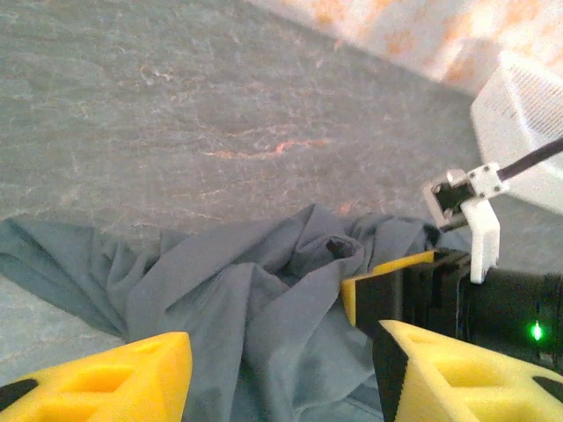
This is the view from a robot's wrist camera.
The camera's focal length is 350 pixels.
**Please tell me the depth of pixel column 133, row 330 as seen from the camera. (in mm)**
It's roughly 228 mm from the lens.

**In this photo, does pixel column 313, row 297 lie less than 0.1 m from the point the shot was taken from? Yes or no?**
no

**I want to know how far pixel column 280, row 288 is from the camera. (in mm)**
Somewhere near 277 mm.

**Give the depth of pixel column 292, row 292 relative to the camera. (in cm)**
Around 24.8 cm.

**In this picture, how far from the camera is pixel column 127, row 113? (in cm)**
That's 38.1 cm.

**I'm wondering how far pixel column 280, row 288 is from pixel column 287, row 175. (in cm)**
About 18.6 cm.

